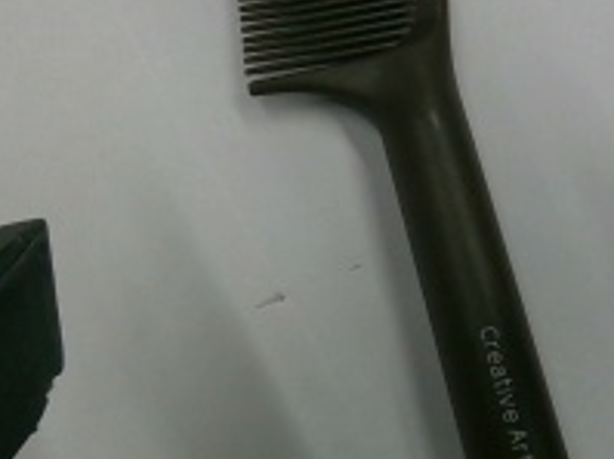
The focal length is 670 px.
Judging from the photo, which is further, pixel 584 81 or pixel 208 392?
pixel 584 81

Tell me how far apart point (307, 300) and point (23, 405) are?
72 millimetres

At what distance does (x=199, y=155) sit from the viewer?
0.487ft

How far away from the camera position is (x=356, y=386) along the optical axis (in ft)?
0.462

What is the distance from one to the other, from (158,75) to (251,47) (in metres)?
0.022

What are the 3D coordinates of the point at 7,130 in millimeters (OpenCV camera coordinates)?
(-65, -22, 147)

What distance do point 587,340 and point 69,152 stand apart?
0.120m

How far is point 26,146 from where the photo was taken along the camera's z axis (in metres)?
0.146

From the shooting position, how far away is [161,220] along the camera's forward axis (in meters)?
0.145

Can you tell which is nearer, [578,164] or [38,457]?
[38,457]

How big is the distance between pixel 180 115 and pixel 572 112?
0.302ft

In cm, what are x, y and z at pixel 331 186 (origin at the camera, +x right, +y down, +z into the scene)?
(0.6, -1.0, 14.9)

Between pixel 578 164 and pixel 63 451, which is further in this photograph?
pixel 578 164

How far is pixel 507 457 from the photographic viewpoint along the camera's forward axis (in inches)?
4.80

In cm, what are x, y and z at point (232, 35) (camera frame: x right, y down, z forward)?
(-1.7, -4.5, 15.5)

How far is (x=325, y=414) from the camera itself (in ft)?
0.457

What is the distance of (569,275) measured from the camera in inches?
5.86

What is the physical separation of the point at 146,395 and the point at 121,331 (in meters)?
0.014

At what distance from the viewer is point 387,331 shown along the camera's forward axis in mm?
144

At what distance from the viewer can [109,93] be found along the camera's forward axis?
0.150m

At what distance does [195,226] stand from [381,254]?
0.133 ft
